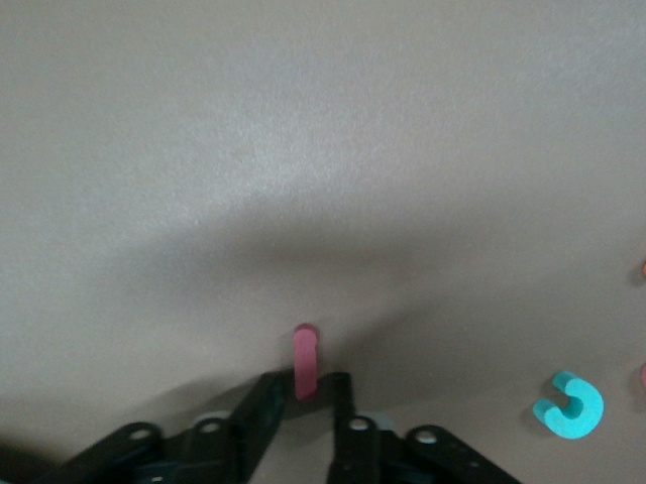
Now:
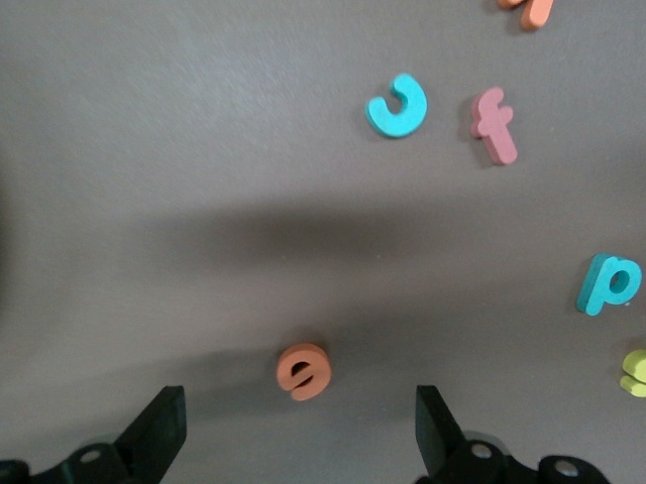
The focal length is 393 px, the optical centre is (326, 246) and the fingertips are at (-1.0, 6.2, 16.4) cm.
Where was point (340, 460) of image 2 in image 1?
out of view
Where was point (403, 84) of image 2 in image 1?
[574, 388]
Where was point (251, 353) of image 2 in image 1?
out of view
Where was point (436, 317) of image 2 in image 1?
out of view
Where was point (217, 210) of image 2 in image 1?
out of view
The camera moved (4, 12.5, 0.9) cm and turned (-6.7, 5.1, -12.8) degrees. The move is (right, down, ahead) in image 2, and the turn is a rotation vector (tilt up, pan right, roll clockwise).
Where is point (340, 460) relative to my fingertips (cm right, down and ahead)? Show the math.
Match in image 1: out of view, so can't triangulate
Depth ~ 20.4 cm
Right of the camera = (x - centre x) * depth / focal length = (340 - 326) * 20.4 / 393 = 0.7 cm
Down from the camera = (y - centre y) * depth / focal length = (460 - 246) * 20.4 / 393 = 11.1 cm
From the fingertips = (right, down, depth) - fingertips = (0.7, 11.1, 20.4) - (-1.0, 6.2, 16.4) = (1.7, 4.9, 4.0) cm
Between the fingers? no
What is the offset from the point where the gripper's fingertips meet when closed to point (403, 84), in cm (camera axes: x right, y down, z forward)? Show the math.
Match in image 1: (574, 388)
Lens distortion: small
Without the rotation = (574, 388) rotated by (6.7, -5.1, 12.8) degrees = (490, 376)
Parallax in y = 376 - 84 = 292 px
Pixels from centre = 376 - 246 = 130 px
Depth = (focal length * move down - pixels from centre * move ahead) / parallax = (393 * 12.5 - 130 * 0.9) / 292 = (4912.5 - 117) / 292 = 4795.5 / 292 = 16.4 cm
Right of the camera = (x - centre x) * depth / focal length = (403 - 326) * 16.4 / 393 = 3.2 cm
Down from the camera = (y - centre y) * depth / focal length = (84 - 246) * 16.4 / 393 = -6.8 cm
From the fingertips = (right, down, depth) - fingertips = (3.2, -6.8, 16.4) - (-1.0, 6.2, 16.4) = (4.2, -13.0, 0.0) cm
Between the fingers? no
